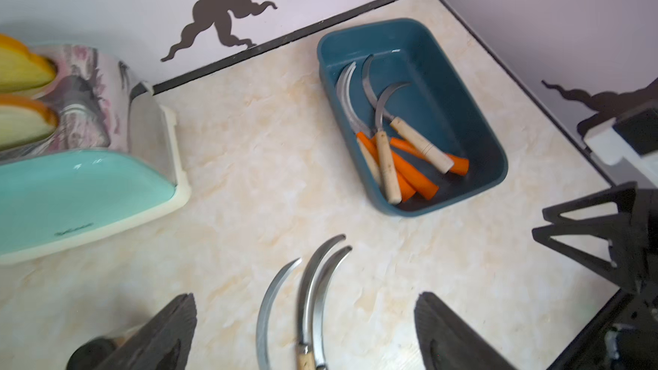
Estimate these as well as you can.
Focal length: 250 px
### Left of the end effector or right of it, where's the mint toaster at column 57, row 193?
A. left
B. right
A. left

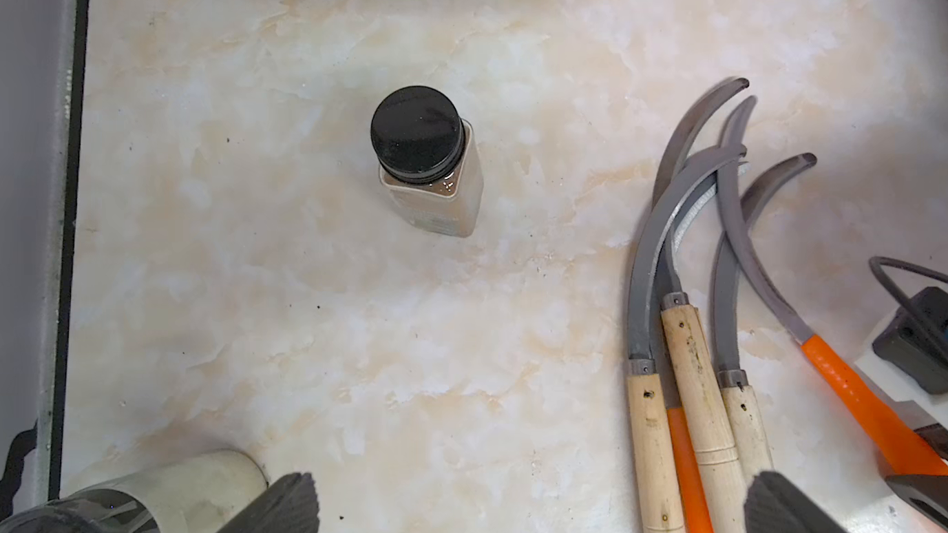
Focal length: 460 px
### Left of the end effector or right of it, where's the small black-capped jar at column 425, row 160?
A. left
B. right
A. left

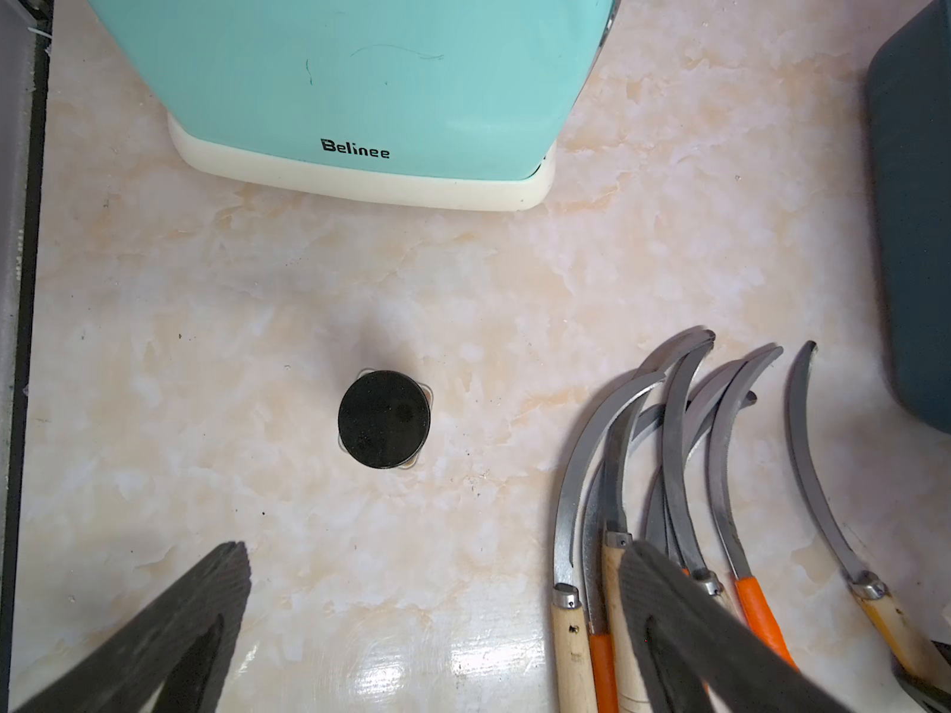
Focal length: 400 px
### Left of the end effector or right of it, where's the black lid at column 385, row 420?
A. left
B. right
A. left

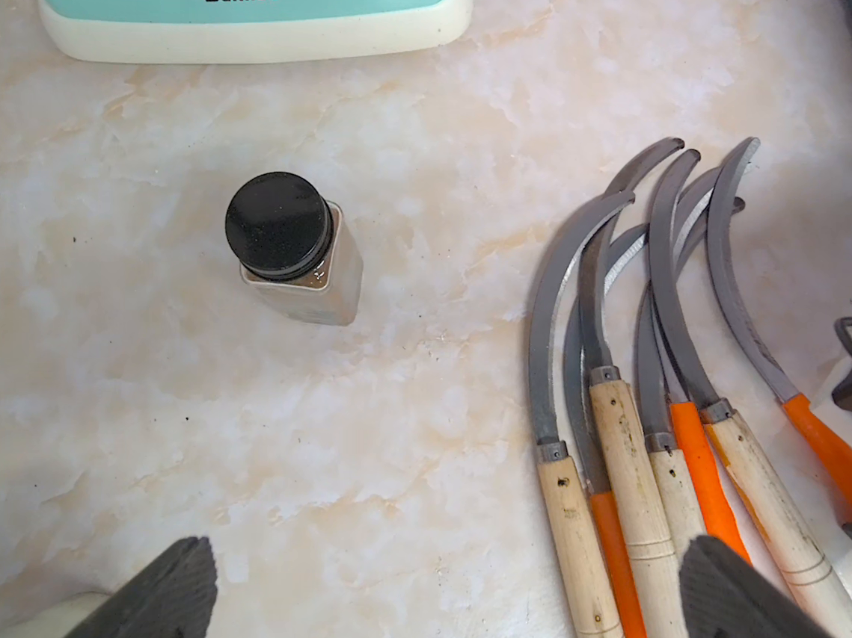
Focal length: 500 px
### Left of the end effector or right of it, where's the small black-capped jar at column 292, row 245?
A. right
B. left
B. left

